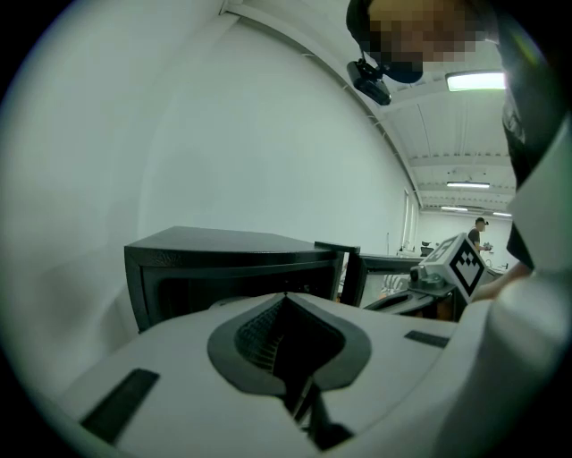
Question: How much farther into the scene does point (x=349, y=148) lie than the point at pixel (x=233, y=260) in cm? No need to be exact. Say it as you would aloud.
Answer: Ninety-five centimetres.

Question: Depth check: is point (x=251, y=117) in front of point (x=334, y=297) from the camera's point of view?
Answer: No.

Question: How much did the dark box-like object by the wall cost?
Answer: The photo can't show what it cost.

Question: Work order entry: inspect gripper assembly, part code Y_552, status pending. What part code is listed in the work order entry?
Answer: Y_552

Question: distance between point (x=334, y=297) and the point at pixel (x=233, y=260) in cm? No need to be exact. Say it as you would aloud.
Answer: Twenty-six centimetres.

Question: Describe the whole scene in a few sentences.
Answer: A wide-angle view shows a pale gripper in the foreground and a dark, box-like object against a plain white wall. A person wearing a cap leans in on the right, near a device with a black-and-white square marker. Farther back, another person stands in a bright room with ceiling lights.

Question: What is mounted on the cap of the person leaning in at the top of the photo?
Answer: A small dark device, like a camera

